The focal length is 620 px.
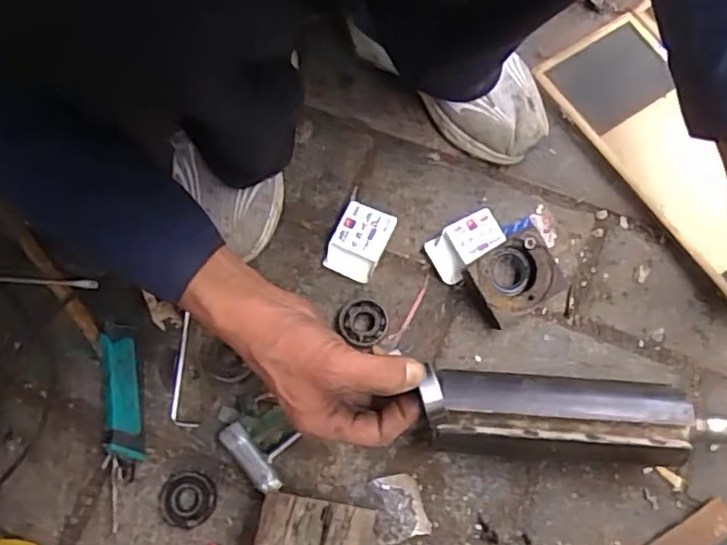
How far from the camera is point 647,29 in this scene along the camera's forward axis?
703 mm

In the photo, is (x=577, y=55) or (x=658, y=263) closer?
(x=658, y=263)

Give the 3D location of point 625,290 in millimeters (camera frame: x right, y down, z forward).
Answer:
(264, 18, 615)

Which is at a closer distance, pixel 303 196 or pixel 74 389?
pixel 74 389

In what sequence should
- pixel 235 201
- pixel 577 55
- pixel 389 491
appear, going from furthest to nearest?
1. pixel 577 55
2. pixel 235 201
3. pixel 389 491

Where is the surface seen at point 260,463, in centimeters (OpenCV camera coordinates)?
(-9.0, 17.0, 54.8)

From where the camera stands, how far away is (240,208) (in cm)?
59.9

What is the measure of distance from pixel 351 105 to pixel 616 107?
12.22 inches

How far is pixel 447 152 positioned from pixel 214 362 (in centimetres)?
32.5

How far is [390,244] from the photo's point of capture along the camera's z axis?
63.0 cm

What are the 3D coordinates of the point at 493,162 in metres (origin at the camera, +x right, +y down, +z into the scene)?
(0.140, -0.117, 0.662)

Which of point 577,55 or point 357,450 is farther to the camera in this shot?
point 577,55

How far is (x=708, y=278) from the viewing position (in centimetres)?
61.0

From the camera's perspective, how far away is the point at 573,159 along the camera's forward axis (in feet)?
2.161

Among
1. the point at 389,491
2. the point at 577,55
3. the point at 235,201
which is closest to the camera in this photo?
the point at 389,491

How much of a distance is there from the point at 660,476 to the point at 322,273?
14.61 inches

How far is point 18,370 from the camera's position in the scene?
599 mm

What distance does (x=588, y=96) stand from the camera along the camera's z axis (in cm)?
73.2

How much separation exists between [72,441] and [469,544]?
0.374 m

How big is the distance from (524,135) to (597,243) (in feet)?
0.442

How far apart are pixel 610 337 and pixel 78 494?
519 millimetres

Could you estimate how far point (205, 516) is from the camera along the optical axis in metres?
0.541

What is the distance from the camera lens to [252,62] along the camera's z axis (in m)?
0.515
